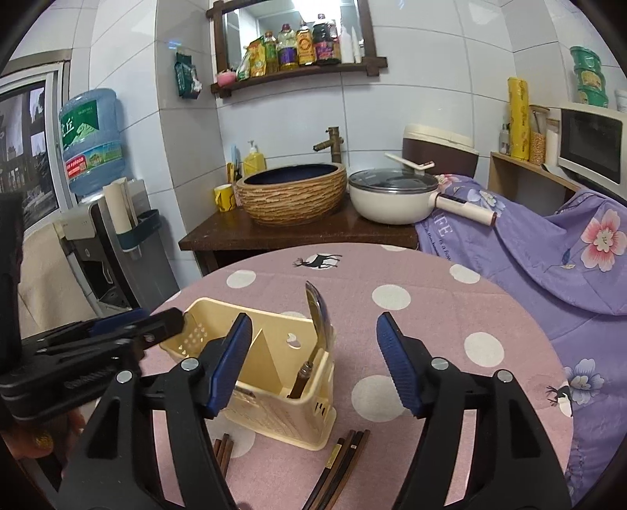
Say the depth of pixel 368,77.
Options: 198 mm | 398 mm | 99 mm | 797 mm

797 mm

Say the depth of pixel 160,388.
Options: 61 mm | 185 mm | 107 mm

61 mm

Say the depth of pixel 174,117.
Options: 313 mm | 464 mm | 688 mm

688 mm

